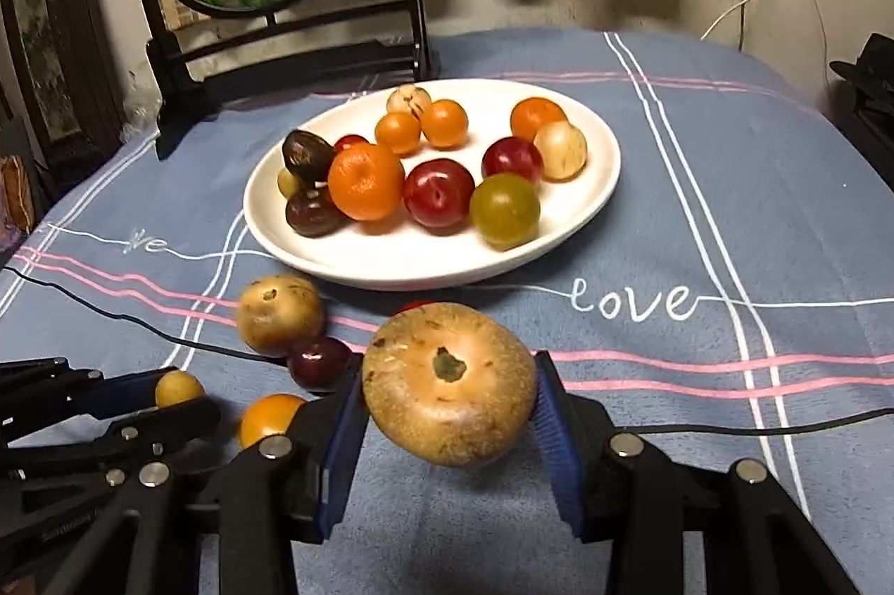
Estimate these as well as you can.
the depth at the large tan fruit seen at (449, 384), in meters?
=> 0.100 m
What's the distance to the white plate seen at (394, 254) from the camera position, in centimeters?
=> 24.9 cm
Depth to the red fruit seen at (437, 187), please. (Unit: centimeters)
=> 23.7 cm
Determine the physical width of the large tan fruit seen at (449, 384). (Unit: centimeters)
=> 4.4 cm
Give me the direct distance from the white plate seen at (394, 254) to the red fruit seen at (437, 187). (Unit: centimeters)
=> 4.6 cm
